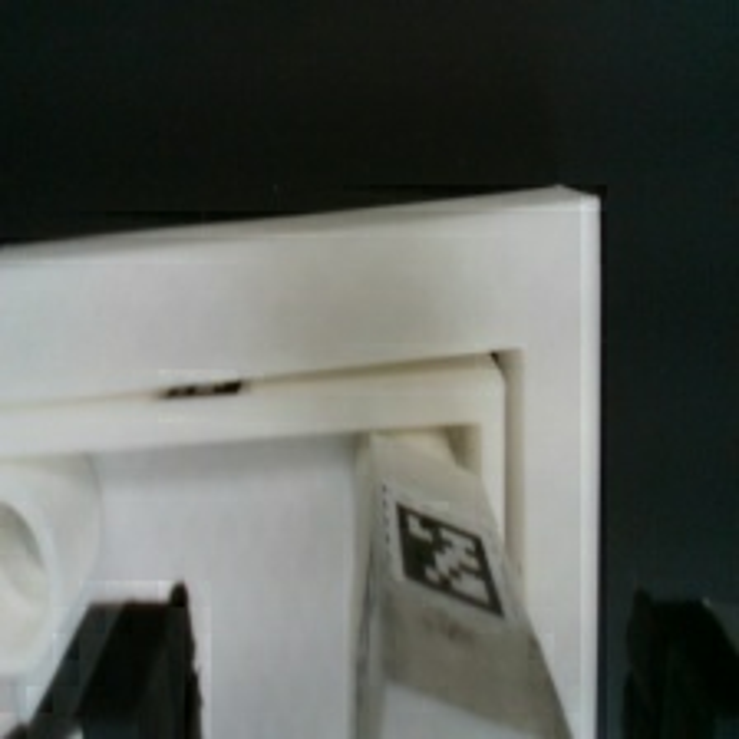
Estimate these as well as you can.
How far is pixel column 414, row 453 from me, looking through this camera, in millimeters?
Around 138 millimeters.
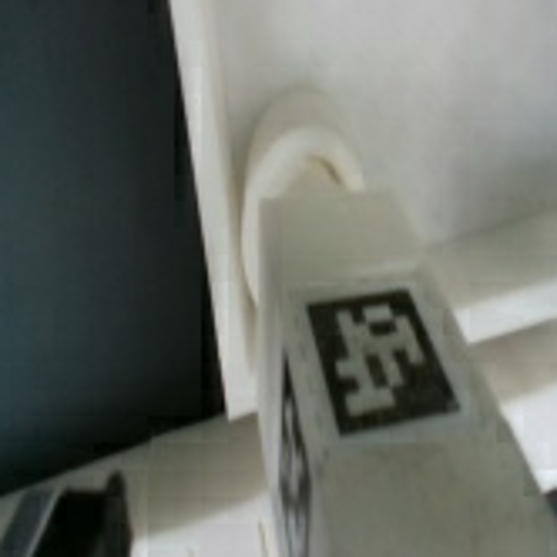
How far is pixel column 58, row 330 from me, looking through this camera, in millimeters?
Around 169 millimeters.
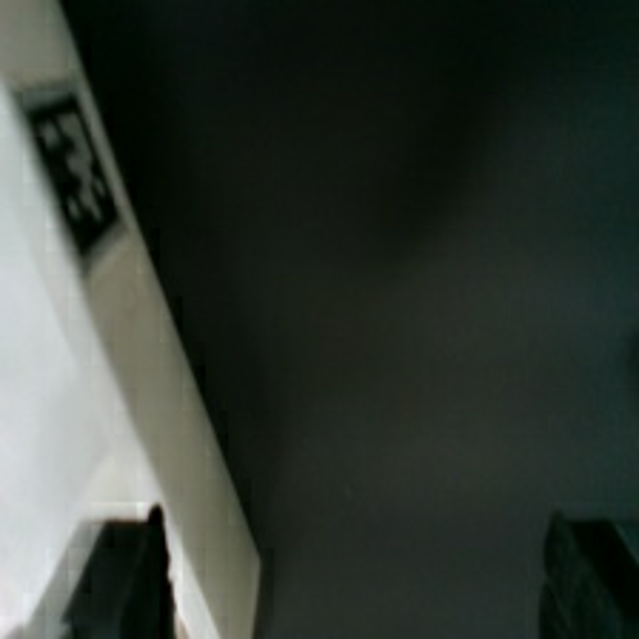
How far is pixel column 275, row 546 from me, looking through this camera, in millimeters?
Around 142 millimeters.
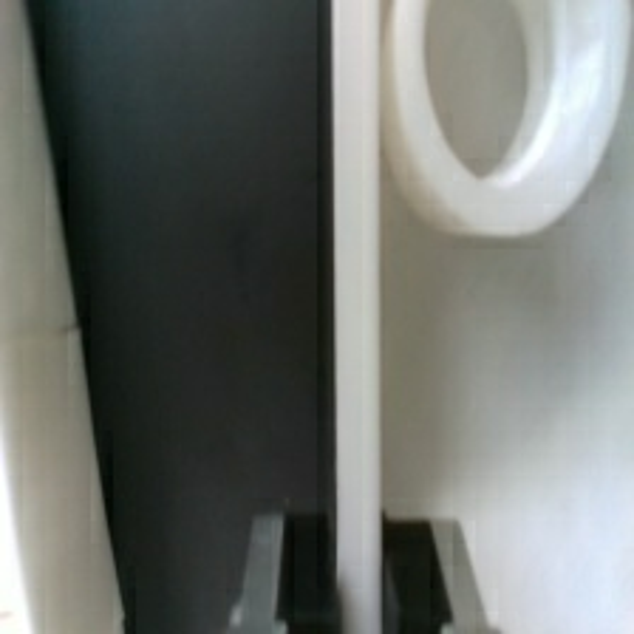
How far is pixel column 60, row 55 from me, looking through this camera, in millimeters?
Around 129 millimeters.
